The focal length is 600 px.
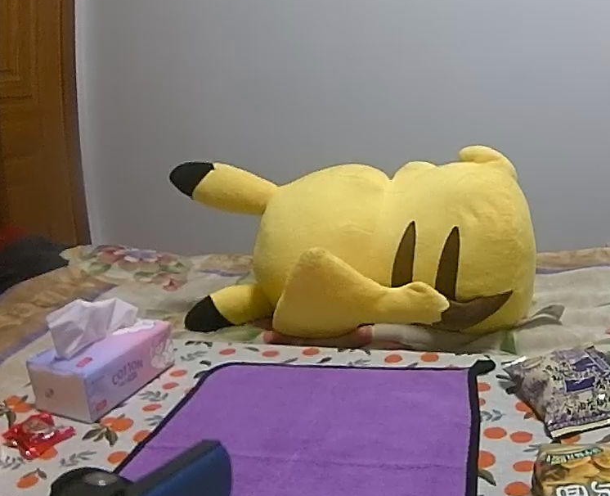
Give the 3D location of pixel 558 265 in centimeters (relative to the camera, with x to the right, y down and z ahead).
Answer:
(43.4, 2.7, 97.9)

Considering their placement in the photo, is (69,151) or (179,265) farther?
(69,151)

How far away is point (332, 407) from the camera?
1.869 feet

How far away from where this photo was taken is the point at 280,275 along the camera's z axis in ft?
2.612

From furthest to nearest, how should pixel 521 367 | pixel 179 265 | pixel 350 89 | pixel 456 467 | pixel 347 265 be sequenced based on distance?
1. pixel 350 89
2. pixel 179 265
3. pixel 347 265
4. pixel 521 367
5. pixel 456 467

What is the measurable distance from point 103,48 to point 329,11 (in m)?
0.858

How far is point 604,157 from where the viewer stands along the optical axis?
1.627 meters

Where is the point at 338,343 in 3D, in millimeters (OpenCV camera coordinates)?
(42, 121, 766)

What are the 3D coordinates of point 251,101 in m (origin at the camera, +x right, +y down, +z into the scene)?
(-0.184, -0.473, 1.932)

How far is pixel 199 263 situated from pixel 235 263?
0.251ft

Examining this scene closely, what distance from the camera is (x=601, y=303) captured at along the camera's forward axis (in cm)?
82.9

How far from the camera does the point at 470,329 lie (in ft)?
2.472

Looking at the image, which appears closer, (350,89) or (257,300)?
(257,300)

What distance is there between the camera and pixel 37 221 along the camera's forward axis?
6.329 feet

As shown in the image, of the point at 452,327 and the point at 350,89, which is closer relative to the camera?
the point at 452,327

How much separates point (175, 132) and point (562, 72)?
4.154ft

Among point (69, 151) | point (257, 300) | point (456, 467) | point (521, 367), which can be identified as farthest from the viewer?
point (69, 151)

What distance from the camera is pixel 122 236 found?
7.233 ft

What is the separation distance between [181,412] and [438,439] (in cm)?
25.3

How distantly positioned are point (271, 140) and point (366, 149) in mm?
312

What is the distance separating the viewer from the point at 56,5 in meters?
1.927

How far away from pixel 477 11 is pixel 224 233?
108.7 centimetres

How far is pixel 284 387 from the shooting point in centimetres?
61.8
